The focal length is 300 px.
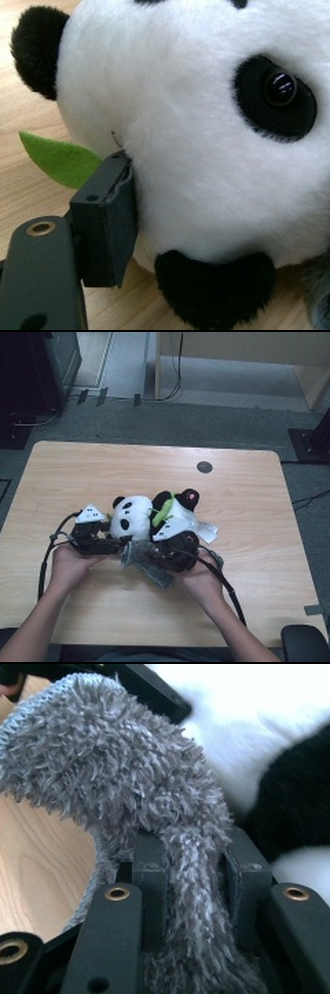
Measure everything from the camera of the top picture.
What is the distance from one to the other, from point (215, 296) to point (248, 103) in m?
0.05

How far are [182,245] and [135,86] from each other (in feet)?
0.14

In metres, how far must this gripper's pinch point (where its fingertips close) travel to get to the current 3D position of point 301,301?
0.07

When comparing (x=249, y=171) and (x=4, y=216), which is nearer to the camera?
(x=249, y=171)

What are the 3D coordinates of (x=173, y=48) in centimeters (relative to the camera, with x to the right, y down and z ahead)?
(0.2, -2.7, 7.0)

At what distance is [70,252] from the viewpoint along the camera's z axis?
63 mm

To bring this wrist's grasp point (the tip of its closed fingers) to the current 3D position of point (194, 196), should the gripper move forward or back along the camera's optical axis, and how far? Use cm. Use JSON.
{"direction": "back", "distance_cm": 3.7}

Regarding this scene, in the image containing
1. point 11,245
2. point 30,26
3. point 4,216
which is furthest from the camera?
point 4,216

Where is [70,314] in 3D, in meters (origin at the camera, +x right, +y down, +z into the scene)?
(-0.014, 0.023, 0.048)

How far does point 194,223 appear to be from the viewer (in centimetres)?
7.6

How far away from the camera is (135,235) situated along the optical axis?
0.293 ft

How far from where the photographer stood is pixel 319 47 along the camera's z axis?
68mm

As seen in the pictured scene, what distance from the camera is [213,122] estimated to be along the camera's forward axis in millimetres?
70

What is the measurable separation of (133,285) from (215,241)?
0.231 ft

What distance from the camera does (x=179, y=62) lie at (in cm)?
7.0

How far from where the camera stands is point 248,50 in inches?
2.67

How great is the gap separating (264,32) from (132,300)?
0.375 feet

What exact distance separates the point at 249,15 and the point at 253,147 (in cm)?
3.1

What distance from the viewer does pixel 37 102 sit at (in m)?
0.19

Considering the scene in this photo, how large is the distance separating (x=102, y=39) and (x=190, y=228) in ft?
0.18

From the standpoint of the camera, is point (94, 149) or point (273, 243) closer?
point (273, 243)

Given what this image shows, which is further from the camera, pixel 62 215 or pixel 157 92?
pixel 62 215

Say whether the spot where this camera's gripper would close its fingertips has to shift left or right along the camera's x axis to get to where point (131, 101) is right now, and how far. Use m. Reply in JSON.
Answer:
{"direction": "left", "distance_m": 0.032}

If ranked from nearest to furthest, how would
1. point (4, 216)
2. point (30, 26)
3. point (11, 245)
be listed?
point (11, 245) → point (30, 26) → point (4, 216)

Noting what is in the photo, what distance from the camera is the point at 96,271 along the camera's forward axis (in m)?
0.07

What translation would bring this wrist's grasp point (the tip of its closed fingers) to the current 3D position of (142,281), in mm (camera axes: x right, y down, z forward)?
(-34, 44, 23)

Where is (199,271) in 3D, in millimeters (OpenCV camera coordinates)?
(9, 28, 77)
